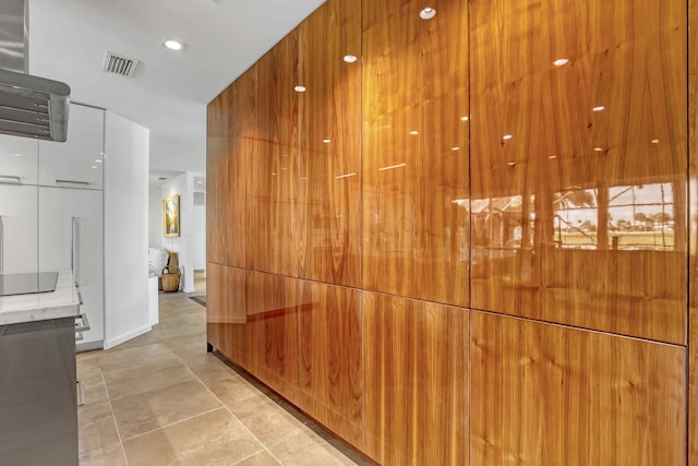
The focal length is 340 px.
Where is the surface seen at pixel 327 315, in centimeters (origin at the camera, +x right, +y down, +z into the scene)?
(-13, 50, 206)

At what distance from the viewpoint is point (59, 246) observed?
3482 millimetres

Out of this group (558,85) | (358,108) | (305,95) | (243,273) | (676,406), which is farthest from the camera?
(243,273)

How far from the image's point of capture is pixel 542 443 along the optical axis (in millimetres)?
1146

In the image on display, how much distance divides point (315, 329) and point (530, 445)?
1.30m

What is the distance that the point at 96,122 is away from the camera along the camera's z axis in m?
3.75

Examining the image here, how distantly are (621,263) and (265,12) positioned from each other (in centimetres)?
229

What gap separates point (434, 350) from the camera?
1.47 metres

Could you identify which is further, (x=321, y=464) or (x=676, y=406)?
(x=321, y=464)

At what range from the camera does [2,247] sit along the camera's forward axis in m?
3.20

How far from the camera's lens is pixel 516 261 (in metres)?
1.21

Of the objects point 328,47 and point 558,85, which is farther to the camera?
point 328,47

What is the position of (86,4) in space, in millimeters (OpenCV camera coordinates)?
(-1585, -1378, 2057)

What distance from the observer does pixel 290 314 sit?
94.4 inches

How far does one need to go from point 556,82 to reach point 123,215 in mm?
4500

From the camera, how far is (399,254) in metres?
1.62

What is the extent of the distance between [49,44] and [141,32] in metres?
0.75

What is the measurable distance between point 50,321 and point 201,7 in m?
1.89

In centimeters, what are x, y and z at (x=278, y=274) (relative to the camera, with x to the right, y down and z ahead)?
(-52, 30, 250)

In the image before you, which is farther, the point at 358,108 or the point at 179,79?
the point at 179,79

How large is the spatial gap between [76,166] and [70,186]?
0.22 meters

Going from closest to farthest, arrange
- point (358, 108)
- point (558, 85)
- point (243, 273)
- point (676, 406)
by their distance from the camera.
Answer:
point (676, 406) → point (558, 85) → point (358, 108) → point (243, 273)

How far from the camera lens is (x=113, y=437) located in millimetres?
2145
